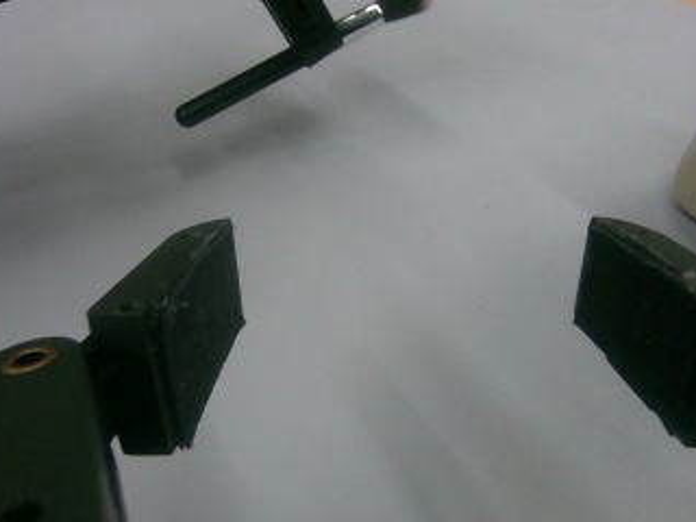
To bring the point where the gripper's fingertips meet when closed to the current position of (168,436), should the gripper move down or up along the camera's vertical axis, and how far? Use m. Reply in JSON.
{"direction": "down", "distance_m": 0.021}

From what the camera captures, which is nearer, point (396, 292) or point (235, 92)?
point (396, 292)

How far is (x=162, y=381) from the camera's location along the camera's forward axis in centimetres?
7.3

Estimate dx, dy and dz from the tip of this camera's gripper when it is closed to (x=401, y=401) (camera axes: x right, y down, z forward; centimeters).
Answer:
(0.5, 4.6, 6.4)

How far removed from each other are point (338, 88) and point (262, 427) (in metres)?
0.230

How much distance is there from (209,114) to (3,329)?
0.453 feet

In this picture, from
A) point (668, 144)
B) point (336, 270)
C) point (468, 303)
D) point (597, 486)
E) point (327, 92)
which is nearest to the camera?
point (597, 486)

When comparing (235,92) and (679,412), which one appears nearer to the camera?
(679,412)

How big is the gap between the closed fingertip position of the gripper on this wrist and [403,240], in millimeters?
116

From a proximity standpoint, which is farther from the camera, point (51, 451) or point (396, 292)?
point (396, 292)

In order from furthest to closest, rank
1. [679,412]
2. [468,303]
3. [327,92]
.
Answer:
[327,92] → [468,303] → [679,412]

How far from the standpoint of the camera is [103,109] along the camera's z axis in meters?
0.337

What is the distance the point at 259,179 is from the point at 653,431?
21.8 centimetres

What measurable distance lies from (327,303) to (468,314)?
6.1 centimetres

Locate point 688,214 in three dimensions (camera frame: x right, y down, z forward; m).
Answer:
(0.161, -0.022, 0.212)

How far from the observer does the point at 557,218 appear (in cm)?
22.2

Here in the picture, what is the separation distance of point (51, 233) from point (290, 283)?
14.3 centimetres

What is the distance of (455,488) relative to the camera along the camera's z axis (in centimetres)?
15.3

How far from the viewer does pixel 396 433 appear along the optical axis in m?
0.168

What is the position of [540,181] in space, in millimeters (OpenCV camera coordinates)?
(100, -41, 239)

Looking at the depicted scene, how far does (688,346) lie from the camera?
0.236 ft

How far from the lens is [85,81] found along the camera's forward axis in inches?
14.42

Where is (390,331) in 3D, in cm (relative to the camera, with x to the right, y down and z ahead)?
(1.8, 2.9, 19.5)

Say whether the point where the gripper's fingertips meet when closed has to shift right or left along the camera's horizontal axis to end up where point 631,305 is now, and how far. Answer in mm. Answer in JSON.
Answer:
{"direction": "right", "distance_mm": 37}

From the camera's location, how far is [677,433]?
75 millimetres

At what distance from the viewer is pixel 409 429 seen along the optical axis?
168 mm
